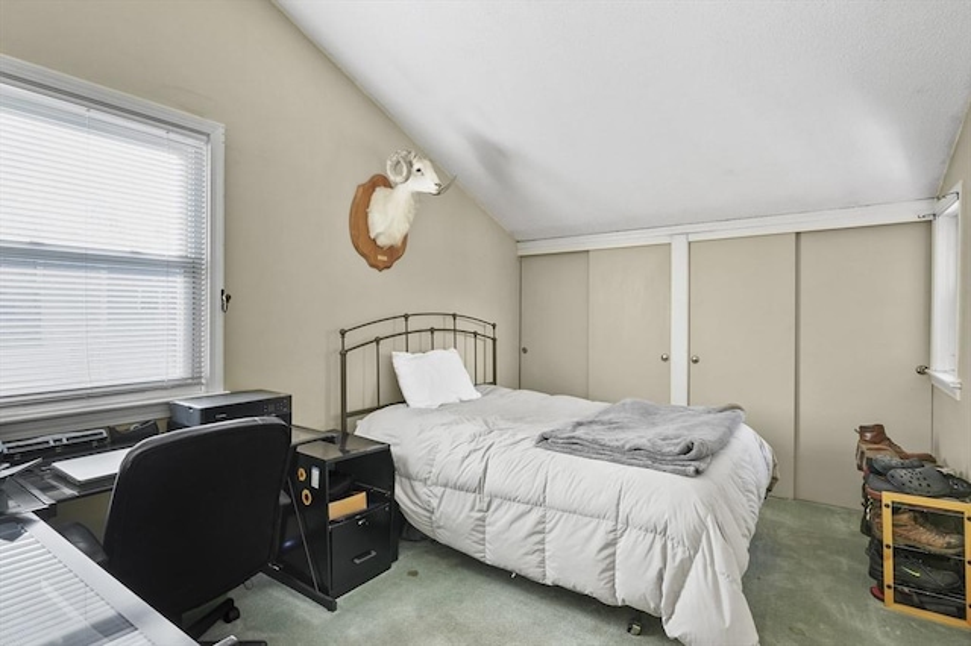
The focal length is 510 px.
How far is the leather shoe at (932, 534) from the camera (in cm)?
226.6
